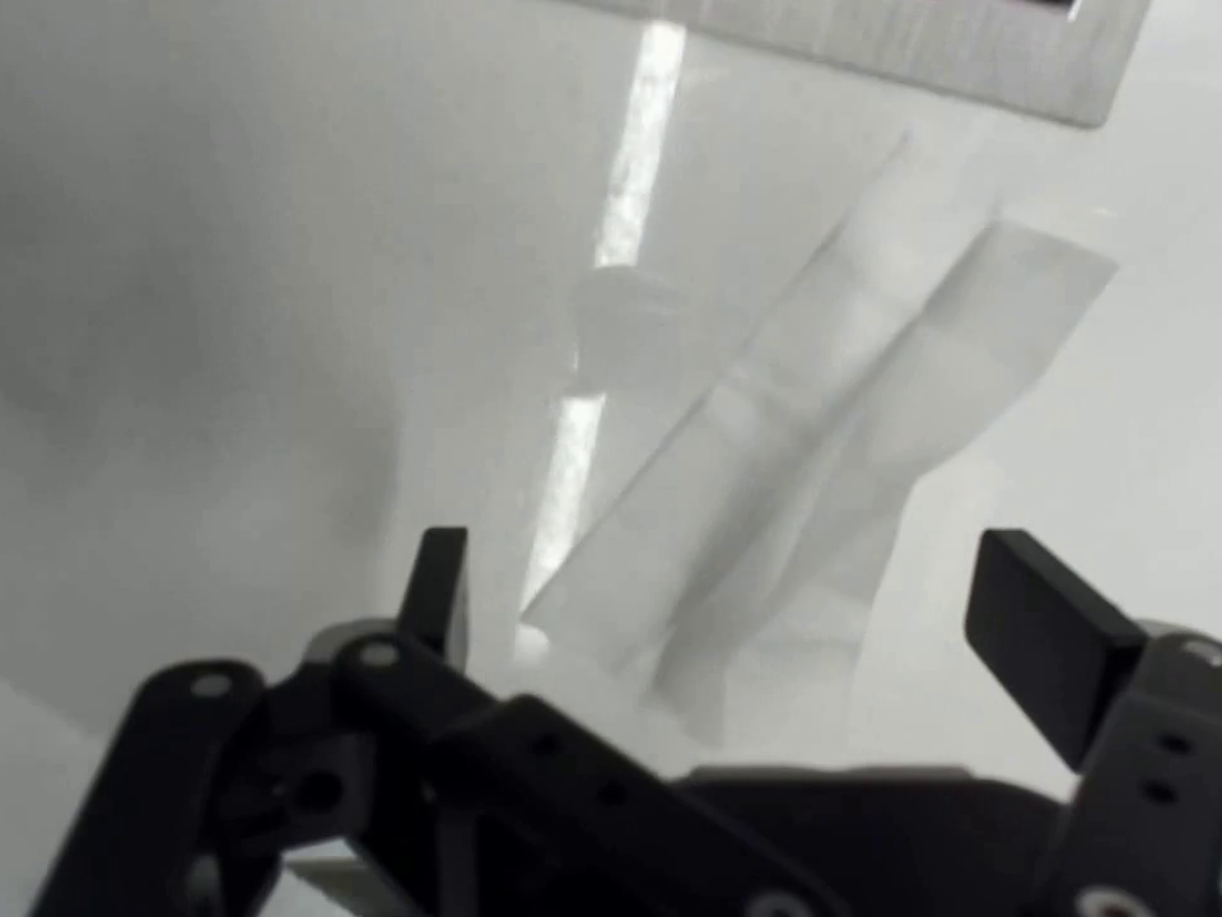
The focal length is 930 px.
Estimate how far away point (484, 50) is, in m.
0.152
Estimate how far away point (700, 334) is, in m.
0.181
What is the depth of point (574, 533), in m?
0.191
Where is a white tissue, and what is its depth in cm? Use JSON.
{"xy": [853, 371], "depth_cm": 19.2}
